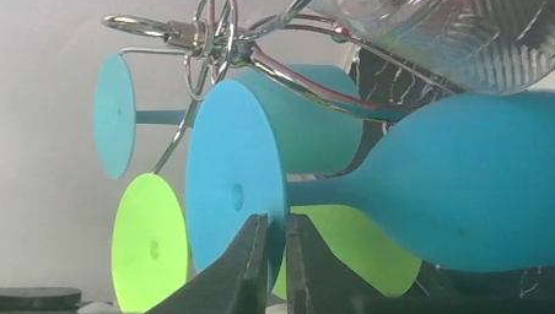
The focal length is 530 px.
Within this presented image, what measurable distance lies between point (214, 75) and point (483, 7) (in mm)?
124

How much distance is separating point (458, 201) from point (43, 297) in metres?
0.419

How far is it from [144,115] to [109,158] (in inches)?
1.42

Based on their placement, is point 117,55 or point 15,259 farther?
point 15,259

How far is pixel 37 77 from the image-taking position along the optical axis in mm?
596

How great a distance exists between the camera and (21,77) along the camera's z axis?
590 millimetres

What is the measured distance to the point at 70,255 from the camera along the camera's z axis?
2.373 feet

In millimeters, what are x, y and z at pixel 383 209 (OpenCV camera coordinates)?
(34, 17, 172)

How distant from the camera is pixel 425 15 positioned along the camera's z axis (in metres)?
0.165

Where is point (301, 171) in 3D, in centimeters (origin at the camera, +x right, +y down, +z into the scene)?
(1.7, 1.0, 38.0)

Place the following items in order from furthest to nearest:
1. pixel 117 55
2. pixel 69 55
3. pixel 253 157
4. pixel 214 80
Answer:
pixel 69 55 → pixel 117 55 → pixel 214 80 → pixel 253 157

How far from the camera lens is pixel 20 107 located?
603mm

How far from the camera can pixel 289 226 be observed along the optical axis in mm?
132

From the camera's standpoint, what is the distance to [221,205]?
0.178 m

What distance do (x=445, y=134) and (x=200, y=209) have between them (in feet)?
0.292

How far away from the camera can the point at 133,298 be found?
0.858 feet

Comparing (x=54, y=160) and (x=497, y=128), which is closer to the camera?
(x=497, y=128)

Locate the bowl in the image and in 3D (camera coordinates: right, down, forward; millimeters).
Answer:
[500, 182], at (75, 9, 179)
